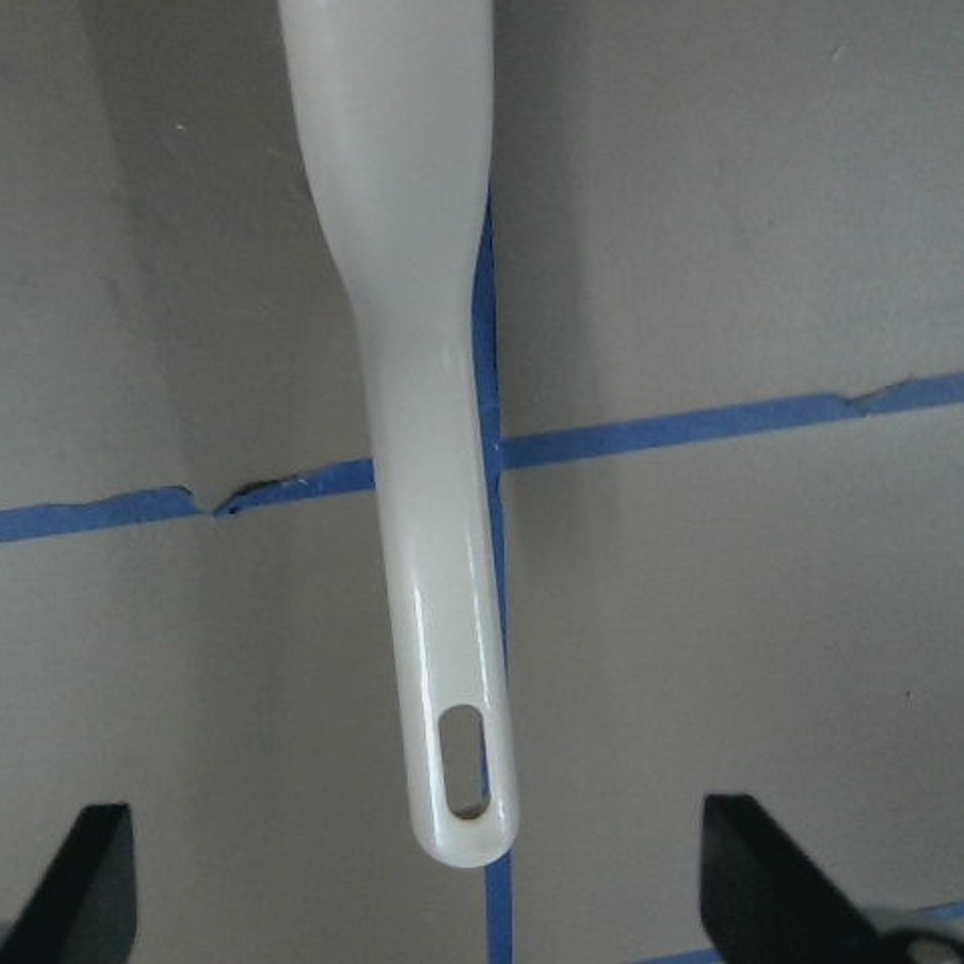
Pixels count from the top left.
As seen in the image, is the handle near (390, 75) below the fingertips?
No
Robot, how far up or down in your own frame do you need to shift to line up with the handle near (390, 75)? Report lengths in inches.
5.2 inches up
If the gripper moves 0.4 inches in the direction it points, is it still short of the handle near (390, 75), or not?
Yes
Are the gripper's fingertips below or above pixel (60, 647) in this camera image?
Below
